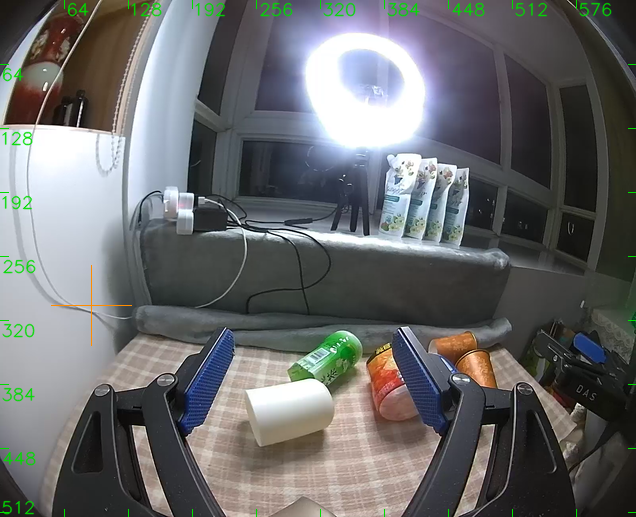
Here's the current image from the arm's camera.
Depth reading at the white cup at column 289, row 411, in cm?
23.2 cm

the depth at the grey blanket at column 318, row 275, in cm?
43.6 cm

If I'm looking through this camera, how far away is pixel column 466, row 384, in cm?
6.8 cm

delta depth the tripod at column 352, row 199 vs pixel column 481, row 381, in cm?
20.2 cm

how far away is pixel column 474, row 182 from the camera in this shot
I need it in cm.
116.7 cm

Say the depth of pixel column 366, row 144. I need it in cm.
47.6 cm

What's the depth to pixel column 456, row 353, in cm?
36.8 cm

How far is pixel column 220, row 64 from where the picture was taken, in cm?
78.9 cm

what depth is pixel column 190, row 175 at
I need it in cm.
90.6 cm

